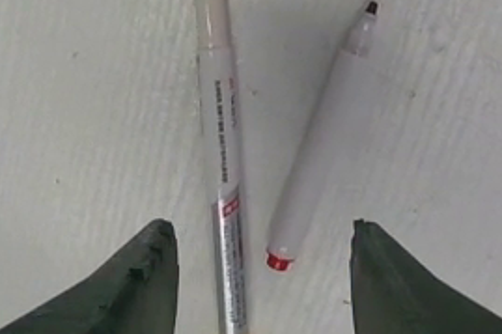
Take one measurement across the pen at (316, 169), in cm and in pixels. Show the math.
True size ≈ 8.2 cm
Edge pixels: (278, 268), (376, 18)
Size in the image = √((376 − 278)² + (268 − 18)²) = 269 px
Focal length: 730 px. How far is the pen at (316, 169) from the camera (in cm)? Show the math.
Depth = focal length × true size ÷ size in the image = 730 × 8.2 ÷ 269 = 22.3 cm
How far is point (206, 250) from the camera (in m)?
0.235
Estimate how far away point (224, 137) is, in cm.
22.3
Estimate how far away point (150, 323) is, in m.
0.114
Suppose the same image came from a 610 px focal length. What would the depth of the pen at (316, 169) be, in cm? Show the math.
Depth = focal length × true size ÷ size in the image = 610 × 8.2 ÷ 269 = 18.6 cm
